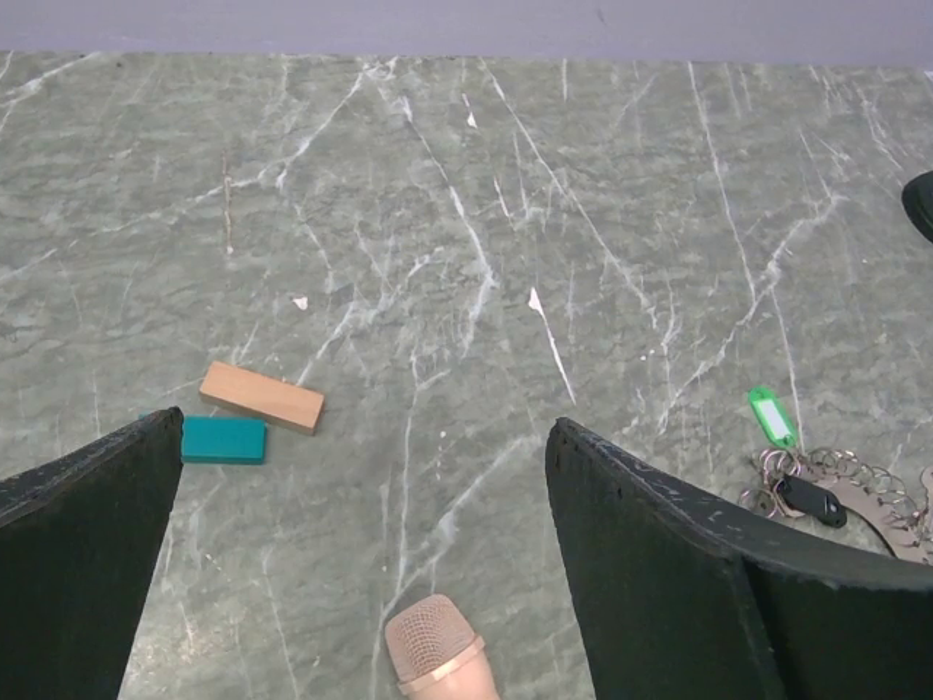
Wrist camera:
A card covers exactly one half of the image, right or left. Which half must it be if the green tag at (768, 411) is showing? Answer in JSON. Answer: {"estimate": "left"}
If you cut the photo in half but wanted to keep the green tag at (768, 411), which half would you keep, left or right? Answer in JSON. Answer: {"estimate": "right"}
